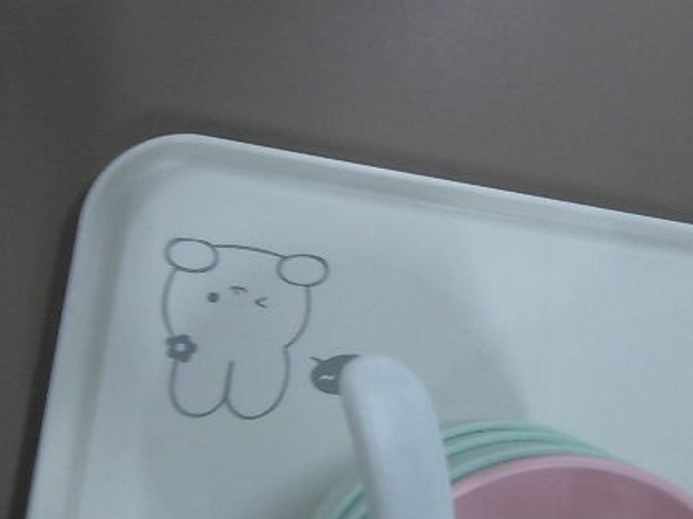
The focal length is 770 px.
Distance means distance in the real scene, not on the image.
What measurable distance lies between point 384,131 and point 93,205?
0.369 ft

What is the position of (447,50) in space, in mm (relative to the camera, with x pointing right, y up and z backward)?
(41, 85, -308)

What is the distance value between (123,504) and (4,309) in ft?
0.26

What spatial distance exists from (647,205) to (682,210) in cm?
1.9

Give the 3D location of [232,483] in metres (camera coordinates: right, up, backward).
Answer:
(-0.042, -0.082, -0.288)

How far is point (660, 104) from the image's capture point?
0.34 meters

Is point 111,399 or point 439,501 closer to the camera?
point 439,501

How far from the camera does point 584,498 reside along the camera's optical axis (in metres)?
0.26

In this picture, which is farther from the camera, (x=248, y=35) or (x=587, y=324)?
(x=587, y=324)

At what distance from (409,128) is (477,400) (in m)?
0.11

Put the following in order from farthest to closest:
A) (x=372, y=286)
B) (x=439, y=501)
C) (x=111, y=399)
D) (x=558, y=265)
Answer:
(x=558, y=265)
(x=372, y=286)
(x=111, y=399)
(x=439, y=501)

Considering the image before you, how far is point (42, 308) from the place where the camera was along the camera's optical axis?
269 millimetres

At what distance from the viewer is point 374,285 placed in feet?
0.99

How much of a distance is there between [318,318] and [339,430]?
4.4 cm

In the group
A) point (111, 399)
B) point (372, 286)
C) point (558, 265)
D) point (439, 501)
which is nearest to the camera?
point (439, 501)

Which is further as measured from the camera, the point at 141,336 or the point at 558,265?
the point at 558,265

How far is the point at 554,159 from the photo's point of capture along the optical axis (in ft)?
1.06

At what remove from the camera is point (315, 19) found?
11.53 inches

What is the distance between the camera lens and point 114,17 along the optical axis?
10.74 inches

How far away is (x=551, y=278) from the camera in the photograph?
0.32m

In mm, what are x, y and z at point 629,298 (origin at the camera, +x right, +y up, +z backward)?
(123, -17, -333)

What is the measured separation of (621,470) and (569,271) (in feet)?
0.37

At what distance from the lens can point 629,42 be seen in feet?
1.09
